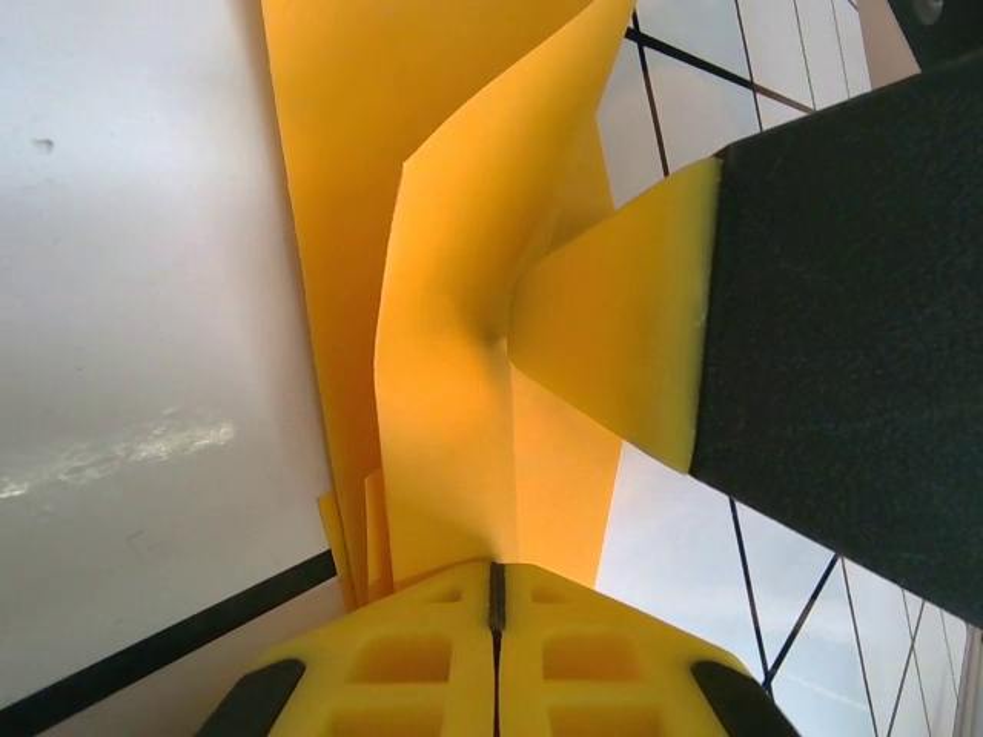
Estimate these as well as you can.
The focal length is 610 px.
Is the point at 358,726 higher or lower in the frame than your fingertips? lower
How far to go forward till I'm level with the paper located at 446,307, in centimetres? 1.8 centimetres
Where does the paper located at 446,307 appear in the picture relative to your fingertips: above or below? above
